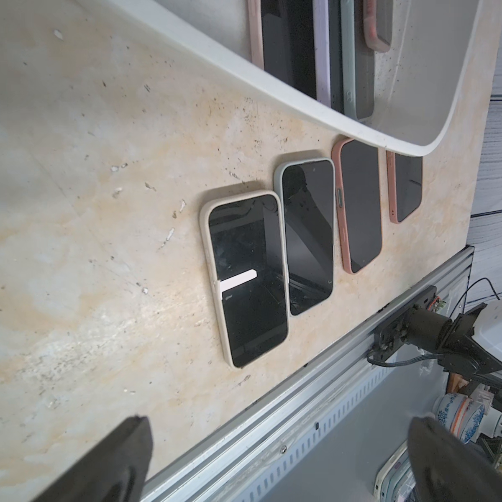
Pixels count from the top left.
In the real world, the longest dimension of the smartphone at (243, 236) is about 14.6 cm.
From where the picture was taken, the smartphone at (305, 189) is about 27.0 cm away.
